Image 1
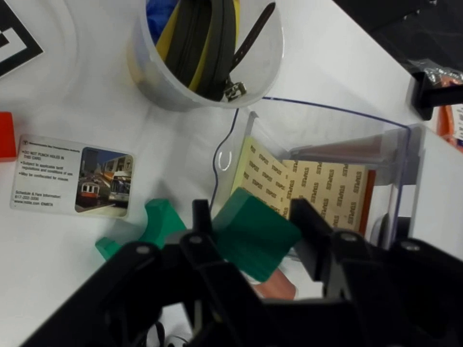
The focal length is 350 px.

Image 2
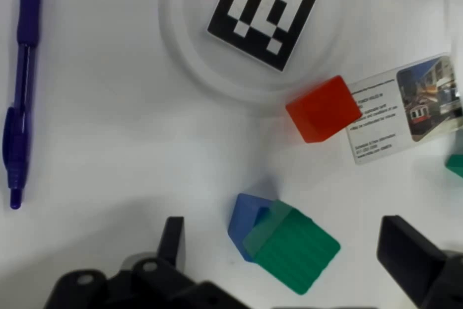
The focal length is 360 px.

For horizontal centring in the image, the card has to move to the left.
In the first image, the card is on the left.
